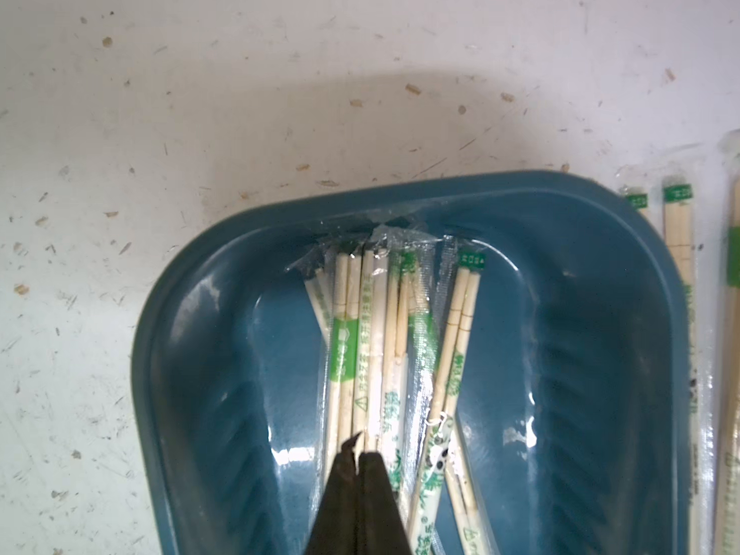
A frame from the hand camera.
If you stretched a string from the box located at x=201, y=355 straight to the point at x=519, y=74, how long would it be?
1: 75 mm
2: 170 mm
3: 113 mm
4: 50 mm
2: 170 mm
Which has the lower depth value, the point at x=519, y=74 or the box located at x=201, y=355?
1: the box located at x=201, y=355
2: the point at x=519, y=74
1: the box located at x=201, y=355
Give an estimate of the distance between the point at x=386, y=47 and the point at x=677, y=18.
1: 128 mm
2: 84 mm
1: 128 mm
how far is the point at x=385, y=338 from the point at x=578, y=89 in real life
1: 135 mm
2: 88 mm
1: 135 mm
